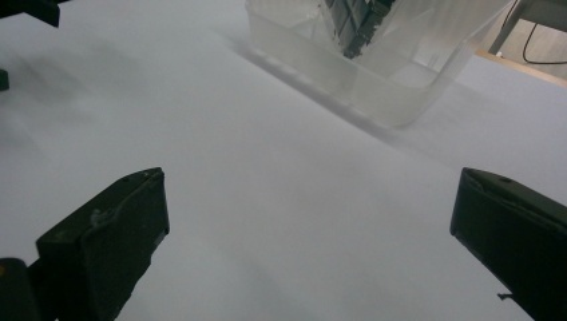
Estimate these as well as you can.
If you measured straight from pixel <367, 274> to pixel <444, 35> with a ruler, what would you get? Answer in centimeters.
Somewhere around 27.5 centimeters.
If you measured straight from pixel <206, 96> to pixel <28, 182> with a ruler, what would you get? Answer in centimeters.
Somewhere around 16.7 centimeters.
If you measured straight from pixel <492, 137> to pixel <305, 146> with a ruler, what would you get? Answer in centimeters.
Somewhere around 18.1 centimeters.
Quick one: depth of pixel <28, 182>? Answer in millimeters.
Estimated at 232 millimeters.
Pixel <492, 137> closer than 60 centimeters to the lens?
yes
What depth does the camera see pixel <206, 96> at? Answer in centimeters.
Depth: 30.5 centimeters.
